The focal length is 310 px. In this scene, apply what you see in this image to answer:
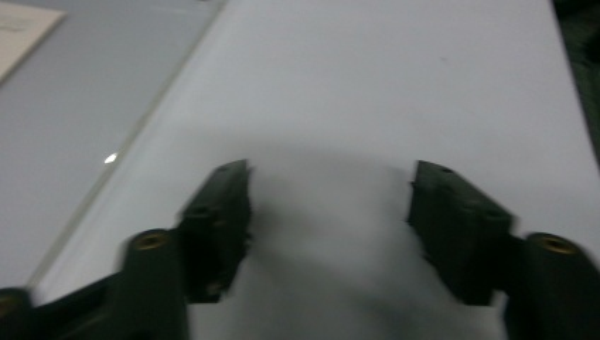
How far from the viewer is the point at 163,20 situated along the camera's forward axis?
16.8 cm

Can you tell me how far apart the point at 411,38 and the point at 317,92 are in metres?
0.064

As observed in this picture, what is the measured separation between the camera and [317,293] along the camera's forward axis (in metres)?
0.101

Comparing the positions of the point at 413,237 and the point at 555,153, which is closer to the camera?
the point at 413,237

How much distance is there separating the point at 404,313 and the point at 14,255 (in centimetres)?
13.3

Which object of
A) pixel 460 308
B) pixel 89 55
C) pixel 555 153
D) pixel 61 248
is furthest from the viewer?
pixel 89 55

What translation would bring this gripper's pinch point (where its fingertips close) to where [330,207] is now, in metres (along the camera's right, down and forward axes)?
(0.003, 0.008, 0.003)

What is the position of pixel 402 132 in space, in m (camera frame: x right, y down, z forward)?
(0.045, -0.016, 0.134)

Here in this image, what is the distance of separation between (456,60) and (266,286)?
0.468ft

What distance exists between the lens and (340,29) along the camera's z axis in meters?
0.167

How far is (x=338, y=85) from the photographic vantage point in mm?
146

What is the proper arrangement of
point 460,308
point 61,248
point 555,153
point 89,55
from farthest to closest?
1. point 89,55
2. point 555,153
3. point 61,248
4. point 460,308

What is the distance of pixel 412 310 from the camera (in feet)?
0.324

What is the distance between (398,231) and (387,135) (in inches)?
1.87

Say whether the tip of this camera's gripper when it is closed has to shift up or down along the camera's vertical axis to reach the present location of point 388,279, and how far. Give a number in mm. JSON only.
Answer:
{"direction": "down", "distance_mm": 31}

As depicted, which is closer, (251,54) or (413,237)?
(413,237)

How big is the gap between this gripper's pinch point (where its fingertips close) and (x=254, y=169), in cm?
3.0

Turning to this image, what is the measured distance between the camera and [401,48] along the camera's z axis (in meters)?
0.160

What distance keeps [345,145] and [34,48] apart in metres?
0.164

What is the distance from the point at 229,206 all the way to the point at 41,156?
102 mm

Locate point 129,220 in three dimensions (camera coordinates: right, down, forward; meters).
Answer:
(-0.062, 0.018, 0.112)

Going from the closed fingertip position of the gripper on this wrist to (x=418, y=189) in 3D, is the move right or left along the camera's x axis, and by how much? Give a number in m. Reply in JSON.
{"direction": "right", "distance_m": 0.026}

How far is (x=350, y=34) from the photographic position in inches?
6.48

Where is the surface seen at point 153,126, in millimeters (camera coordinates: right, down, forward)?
(-63, -18, 132)

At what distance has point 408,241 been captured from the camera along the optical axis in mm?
96

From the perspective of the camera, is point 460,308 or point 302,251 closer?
point 460,308

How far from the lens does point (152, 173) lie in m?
0.121
